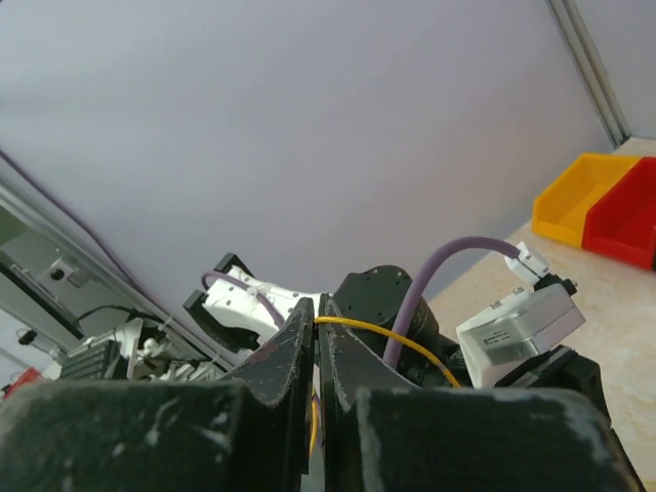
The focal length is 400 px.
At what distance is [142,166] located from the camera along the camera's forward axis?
75.0 centimetres

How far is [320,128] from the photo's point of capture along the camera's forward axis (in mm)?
781

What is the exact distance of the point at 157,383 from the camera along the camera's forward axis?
0.03 m

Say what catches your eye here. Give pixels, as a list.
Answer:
- strand [391, 334]

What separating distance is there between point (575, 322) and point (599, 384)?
60 mm

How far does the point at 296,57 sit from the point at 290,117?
0.343 ft

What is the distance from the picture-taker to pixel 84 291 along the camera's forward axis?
2.643ft

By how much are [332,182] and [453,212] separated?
288mm

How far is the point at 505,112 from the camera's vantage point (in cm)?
83.4

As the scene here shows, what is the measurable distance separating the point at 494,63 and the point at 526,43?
0.239 ft

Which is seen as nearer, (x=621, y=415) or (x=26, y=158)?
(x=621, y=415)

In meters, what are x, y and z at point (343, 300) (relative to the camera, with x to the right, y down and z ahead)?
(0.012, 0.038, 0.296)

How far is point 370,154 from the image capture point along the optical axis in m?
0.82

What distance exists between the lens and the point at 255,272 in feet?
2.87

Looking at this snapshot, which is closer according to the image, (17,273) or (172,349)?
(17,273)

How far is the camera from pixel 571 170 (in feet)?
2.58

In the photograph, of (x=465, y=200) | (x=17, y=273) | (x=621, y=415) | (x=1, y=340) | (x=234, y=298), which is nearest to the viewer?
(x=234, y=298)

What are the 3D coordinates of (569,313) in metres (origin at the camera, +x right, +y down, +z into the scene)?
(0.128, 0.034, 0.211)
